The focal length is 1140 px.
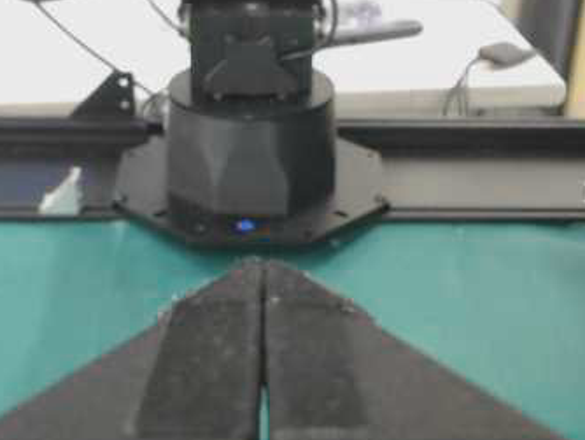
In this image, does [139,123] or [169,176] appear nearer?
[169,176]

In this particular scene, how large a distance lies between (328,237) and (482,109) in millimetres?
422

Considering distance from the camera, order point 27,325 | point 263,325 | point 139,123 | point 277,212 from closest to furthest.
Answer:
point 263,325, point 27,325, point 277,212, point 139,123

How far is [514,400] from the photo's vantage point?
2.101ft

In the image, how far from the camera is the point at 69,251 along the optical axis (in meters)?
0.772

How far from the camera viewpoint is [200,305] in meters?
0.129

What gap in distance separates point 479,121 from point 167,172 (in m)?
0.293

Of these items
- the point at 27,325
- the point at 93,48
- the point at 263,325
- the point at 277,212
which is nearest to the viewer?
the point at 263,325

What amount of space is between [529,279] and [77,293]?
11.70 inches

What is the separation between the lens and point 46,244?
0.779 metres

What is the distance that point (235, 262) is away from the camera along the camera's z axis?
765mm

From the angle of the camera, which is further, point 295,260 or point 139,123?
point 139,123

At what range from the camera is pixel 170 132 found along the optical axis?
779mm

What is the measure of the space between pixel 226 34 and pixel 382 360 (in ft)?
2.012

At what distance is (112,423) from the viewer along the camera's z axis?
97 mm

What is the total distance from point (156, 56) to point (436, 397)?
107.7 centimetres

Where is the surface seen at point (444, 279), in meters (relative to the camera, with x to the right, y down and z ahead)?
(0.101, 0.040, 0.758)

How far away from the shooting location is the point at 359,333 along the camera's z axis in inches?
4.78

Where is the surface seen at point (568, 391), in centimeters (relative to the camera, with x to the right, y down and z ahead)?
(15.7, 9.8, 64.9)

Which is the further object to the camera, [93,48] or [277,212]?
[93,48]

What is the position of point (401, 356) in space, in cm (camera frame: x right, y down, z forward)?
(1.1, 1.4, 11.5)

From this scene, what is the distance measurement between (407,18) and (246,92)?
1.956 ft

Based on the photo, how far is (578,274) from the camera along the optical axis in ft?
2.522
